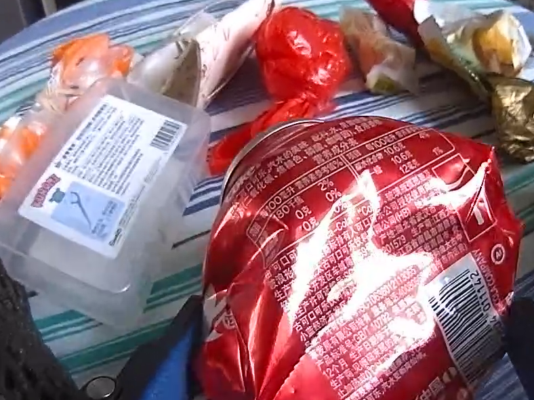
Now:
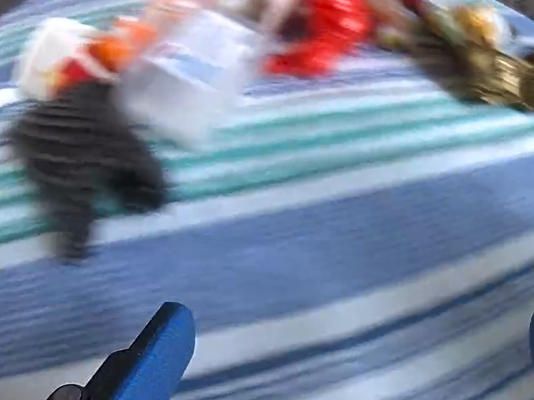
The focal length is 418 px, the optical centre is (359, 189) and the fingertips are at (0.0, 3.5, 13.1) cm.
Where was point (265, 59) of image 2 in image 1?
[210, 143]
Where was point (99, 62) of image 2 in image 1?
out of view
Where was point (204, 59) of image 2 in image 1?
[100, 193]
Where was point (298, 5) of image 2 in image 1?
[246, 56]
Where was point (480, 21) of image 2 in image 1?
[496, 40]
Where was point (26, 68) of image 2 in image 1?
out of view
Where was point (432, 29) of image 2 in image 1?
[434, 57]
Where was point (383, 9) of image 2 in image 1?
[364, 37]
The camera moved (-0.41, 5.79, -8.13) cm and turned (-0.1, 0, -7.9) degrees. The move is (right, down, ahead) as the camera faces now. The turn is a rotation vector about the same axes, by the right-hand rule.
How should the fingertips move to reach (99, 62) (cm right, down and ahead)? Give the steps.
Match in image 1: out of view, so can't triangulate
Depth by eye ≈ 21.3 cm
Right of the camera ≈ -16.1 cm
Down from the camera ≈ -7.8 cm
Offset = (right, down, depth) - fingertips = (-16.1, -7.8, 21.3) - (0.0, 3.5, 13.1) = (-16.1, -11.3, 8.2) cm
Between the fingers? no
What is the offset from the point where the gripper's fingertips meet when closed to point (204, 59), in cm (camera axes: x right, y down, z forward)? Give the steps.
Match in image 1: (100, 193)
Lens distortion: too large to triangulate
Depth by eye ≈ 20.7 cm
Right of the camera ≈ -8.4 cm
Down from the camera ≈ -7.0 cm
Offset = (right, down, depth) - fingertips = (-8.4, -7.0, 20.7) - (0.0, 3.5, 13.1) = (-8.4, -10.5, 7.6) cm
Between the fingers? no
